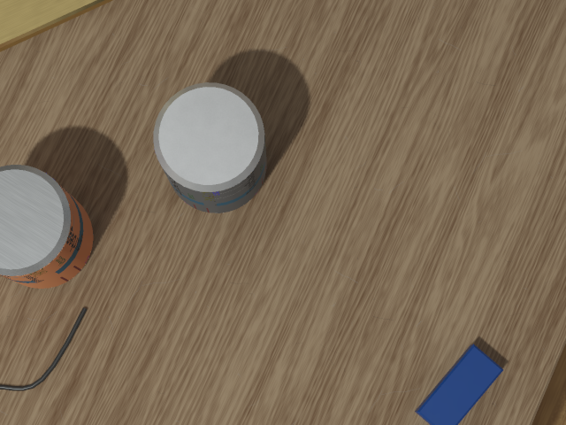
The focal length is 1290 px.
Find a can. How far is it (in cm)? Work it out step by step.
Position in the image: (211, 147)
Endpoints: (165, 171), (262, 122)
Span in pixels = √((262 - 165)² + (171 - 122)²) = 109 px
Real span ≈ 7.2 cm
Depth = focal length · real span / span in pixels = 1290 · 7.2 / 109 = 85.2 cm
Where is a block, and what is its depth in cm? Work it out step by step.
Position in the image: (460, 389)
Endpoints: (443, 377), (474, 403)
Span in pixels = √((474 - 443)² + (403 - 377)²) = 40 px
Real span ≈ 2.9 cm
Depth = focal length · real span / span in pixels = 1290 · 2.9 / 40 = 93.5 cm
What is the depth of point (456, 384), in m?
0.920
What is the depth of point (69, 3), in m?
0.966
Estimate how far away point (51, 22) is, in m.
0.965
